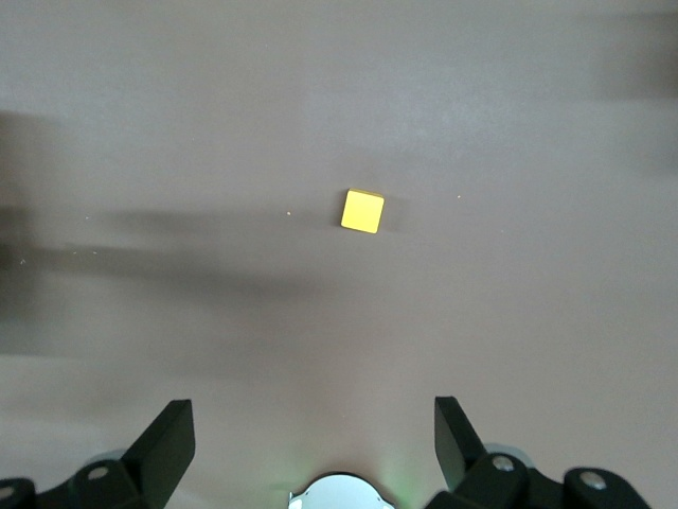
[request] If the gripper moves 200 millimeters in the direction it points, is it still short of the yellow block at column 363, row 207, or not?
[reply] Yep.
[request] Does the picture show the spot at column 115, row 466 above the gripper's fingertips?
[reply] Nope.
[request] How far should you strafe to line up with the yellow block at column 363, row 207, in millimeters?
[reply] Right: 44 millimeters.
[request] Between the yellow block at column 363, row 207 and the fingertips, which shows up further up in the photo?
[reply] The yellow block at column 363, row 207.
